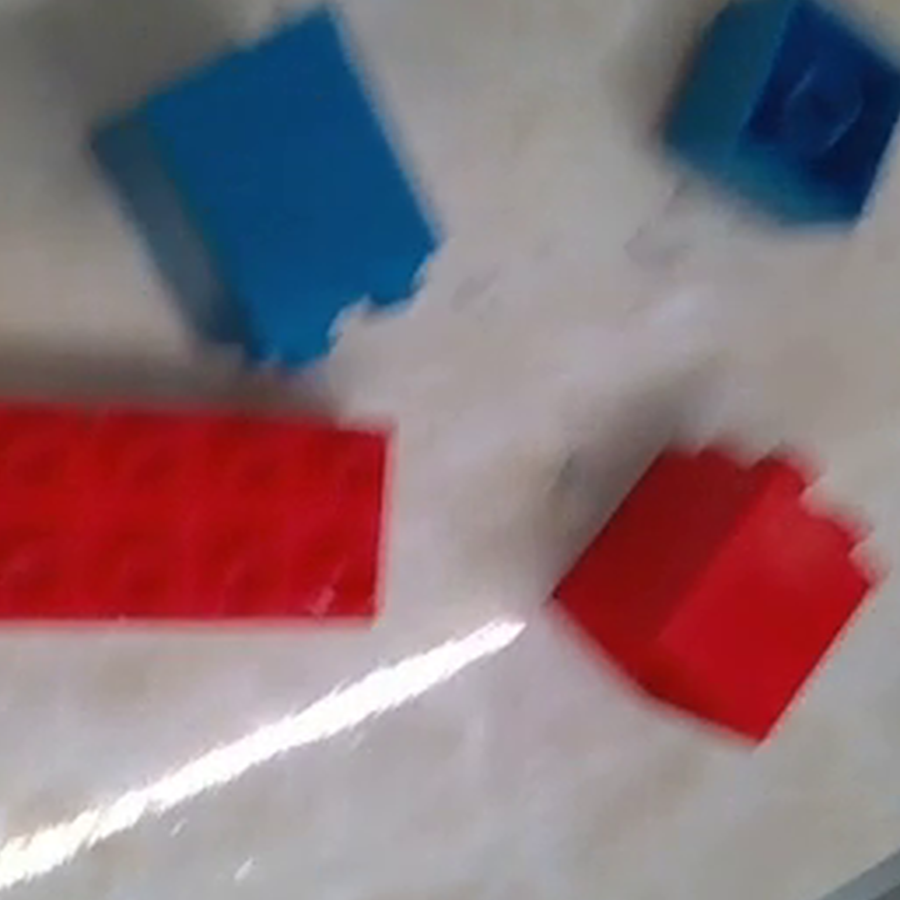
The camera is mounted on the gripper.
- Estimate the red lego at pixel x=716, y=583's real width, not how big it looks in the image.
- 4.2 centimeters.
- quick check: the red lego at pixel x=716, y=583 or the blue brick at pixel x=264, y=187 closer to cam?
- The blue brick.
